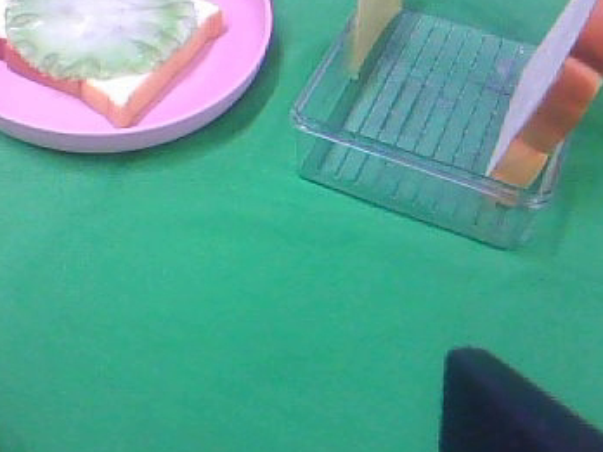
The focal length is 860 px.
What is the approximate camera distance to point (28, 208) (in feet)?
1.451

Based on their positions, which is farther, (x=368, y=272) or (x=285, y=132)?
(x=285, y=132)

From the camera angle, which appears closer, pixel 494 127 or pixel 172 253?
pixel 172 253

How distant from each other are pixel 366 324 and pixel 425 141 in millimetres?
130

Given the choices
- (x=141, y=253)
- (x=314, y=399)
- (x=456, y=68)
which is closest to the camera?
(x=314, y=399)

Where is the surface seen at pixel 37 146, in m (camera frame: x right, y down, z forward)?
(-0.147, -0.044, 0.470)

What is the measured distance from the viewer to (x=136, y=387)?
1.264 ft

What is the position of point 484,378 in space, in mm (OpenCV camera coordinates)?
(22, 19, 111)

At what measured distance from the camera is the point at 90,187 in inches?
17.94

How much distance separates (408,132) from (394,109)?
0.064 feet

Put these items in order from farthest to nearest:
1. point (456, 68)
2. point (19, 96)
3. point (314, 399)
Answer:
point (456, 68), point (19, 96), point (314, 399)

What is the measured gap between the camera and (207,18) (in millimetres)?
526

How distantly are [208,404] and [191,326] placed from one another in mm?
41

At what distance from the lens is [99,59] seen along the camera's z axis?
484 mm

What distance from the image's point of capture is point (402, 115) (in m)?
0.513

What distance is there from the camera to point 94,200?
0.450 metres

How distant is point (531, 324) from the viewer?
1.409ft

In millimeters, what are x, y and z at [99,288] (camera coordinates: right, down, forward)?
(-98, 31, 416)

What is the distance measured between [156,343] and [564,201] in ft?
0.761

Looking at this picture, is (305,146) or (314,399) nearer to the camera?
(314,399)

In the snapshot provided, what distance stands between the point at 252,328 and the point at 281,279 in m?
0.032

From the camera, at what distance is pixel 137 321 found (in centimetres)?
40.6

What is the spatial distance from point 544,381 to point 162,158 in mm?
224
